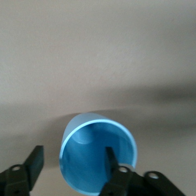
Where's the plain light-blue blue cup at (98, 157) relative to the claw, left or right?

right

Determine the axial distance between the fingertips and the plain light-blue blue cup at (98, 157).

4.3 centimetres

